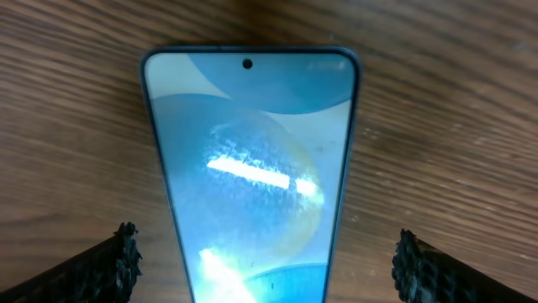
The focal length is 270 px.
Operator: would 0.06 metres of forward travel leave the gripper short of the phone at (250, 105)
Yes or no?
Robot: no
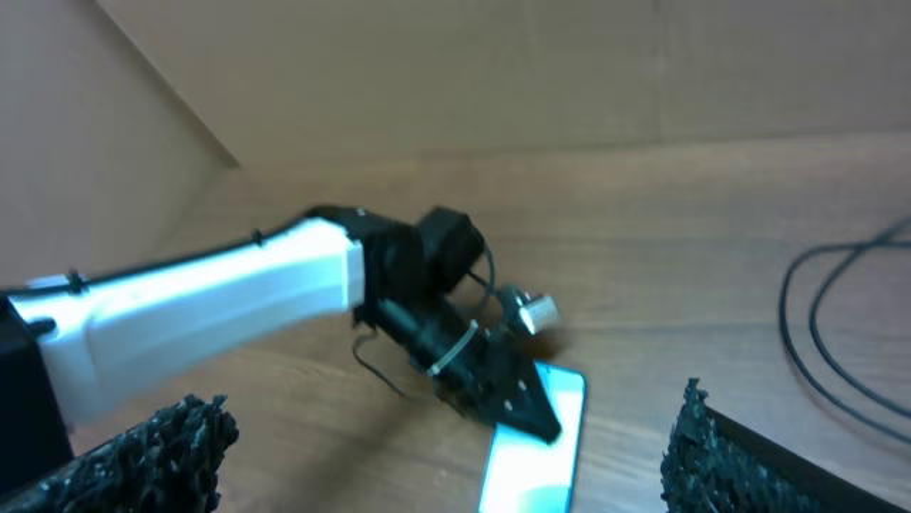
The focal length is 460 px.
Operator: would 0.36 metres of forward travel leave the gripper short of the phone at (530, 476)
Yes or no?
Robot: no
